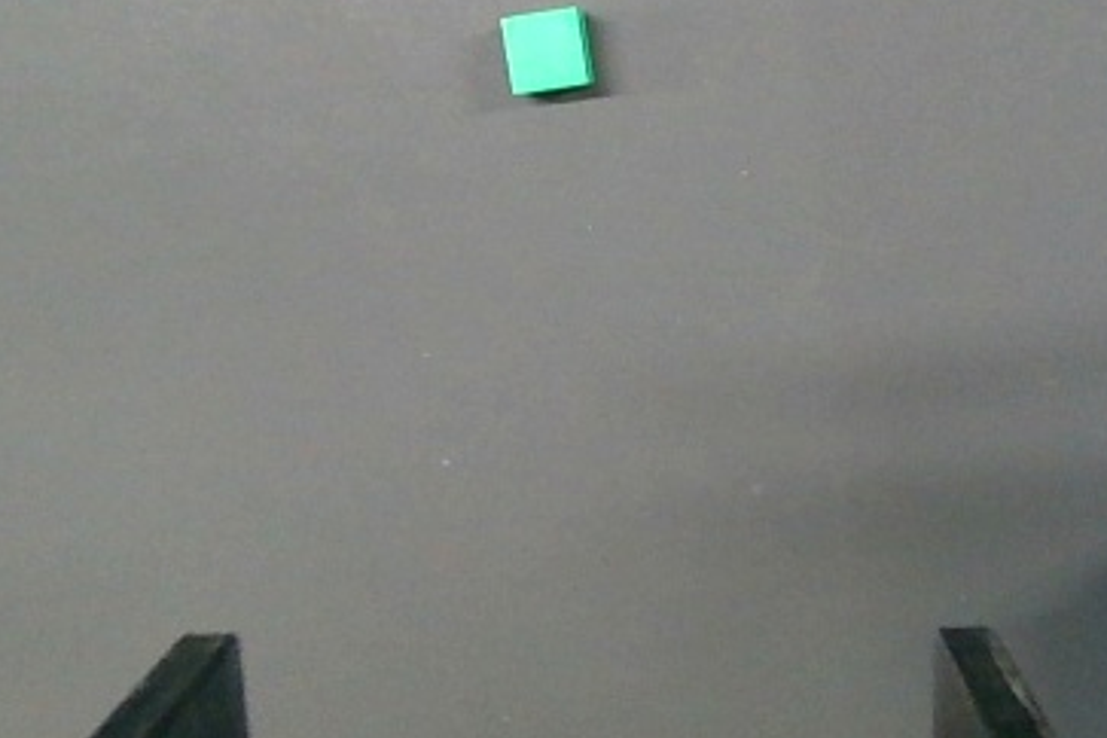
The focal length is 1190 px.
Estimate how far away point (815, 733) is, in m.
0.62
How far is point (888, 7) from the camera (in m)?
0.56
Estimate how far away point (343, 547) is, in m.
0.62
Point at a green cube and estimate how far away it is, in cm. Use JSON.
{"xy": [547, 44], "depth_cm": 54.6}
